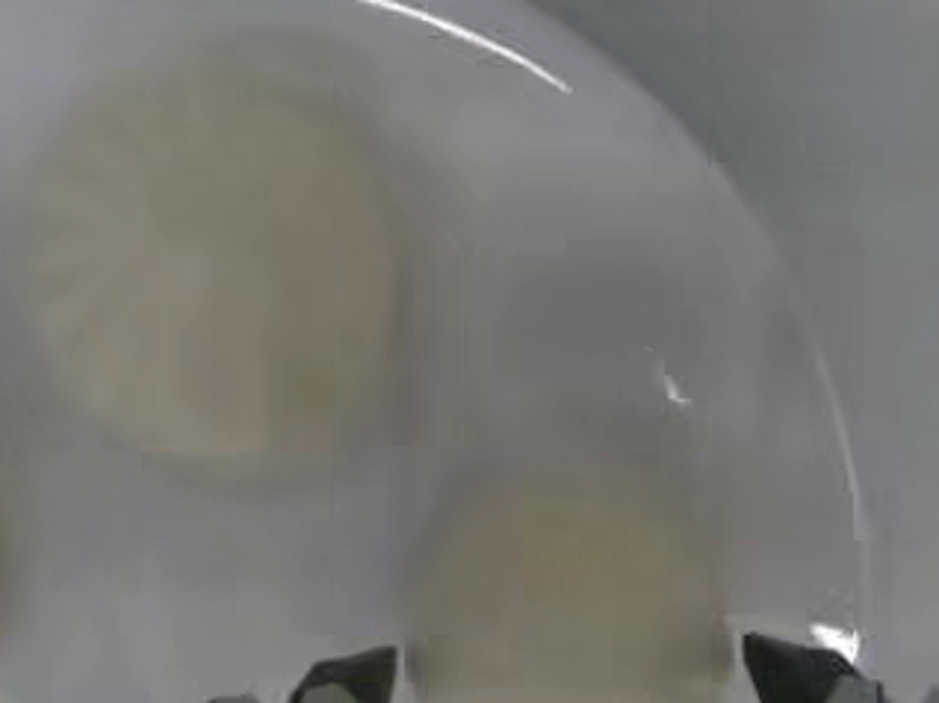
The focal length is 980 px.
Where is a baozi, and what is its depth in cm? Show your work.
Position in the image: (214, 270)
Opposite edges: (214, 57), (214, 468)
Span in pixels = 468 - 57 = 411 px
Actual span ~ 9.1 cm
Distance = focal length * actual span / span in pixels = 980 * 9.1 / 411 = 21.7 cm
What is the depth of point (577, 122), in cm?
22.3
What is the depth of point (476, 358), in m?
0.238
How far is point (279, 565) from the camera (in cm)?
23.0
